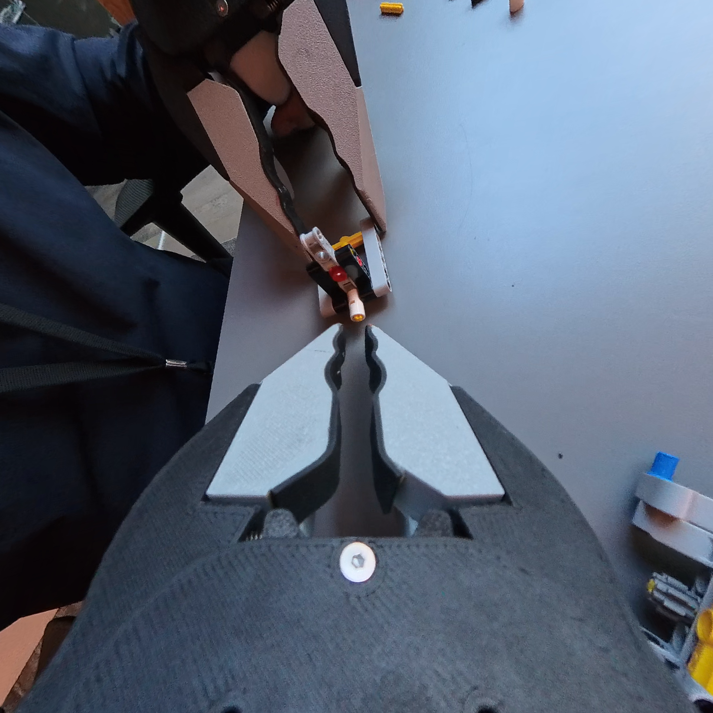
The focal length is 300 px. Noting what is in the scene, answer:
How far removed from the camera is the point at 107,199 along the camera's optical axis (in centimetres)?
182.3

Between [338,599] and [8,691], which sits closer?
[338,599]

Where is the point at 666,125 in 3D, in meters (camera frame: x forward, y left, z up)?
(0.119, -0.123, 0.092)

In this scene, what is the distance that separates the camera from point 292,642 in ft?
0.136

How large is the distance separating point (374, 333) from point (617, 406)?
0.090 metres

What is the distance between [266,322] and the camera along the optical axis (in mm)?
205

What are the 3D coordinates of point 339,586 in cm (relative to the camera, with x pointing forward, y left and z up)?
(4.7, 0.3, -3.6)

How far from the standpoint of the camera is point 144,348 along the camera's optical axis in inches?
9.57

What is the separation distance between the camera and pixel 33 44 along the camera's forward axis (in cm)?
24.7

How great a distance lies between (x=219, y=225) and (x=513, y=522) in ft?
6.117

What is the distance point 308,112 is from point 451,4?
14.3 centimetres

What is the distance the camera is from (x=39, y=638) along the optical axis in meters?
1.033

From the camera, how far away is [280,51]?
13.7 cm

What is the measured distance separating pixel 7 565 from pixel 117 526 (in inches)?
2.49

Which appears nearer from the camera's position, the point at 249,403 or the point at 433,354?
the point at 249,403

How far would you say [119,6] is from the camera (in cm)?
64.3

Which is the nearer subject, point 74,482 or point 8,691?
point 74,482
